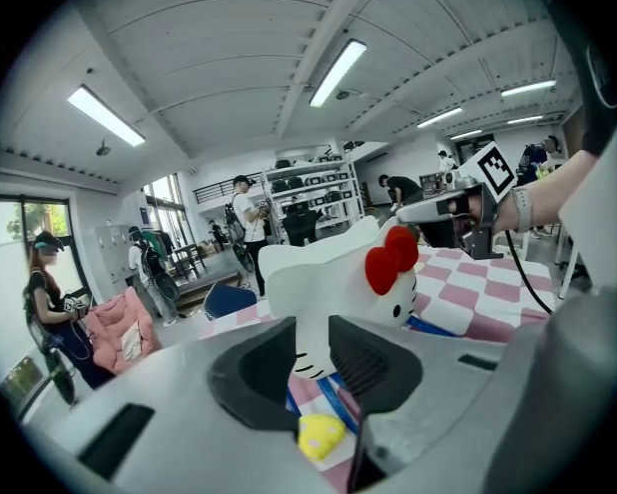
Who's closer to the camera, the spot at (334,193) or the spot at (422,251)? The spot at (422,251)
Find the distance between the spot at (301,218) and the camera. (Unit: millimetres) About 2026 millimeters
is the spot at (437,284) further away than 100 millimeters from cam Yes
